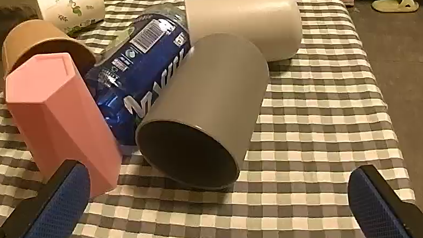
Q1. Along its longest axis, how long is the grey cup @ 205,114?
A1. 4.5 inches.

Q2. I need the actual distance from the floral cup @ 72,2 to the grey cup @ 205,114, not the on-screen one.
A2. 10.2 inches.

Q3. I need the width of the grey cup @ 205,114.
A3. 2.6 inches.

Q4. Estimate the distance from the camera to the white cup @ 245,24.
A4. 11.2 inches.

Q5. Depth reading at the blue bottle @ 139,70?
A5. 9.4 inches.

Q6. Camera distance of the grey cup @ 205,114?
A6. 7.6 inches.

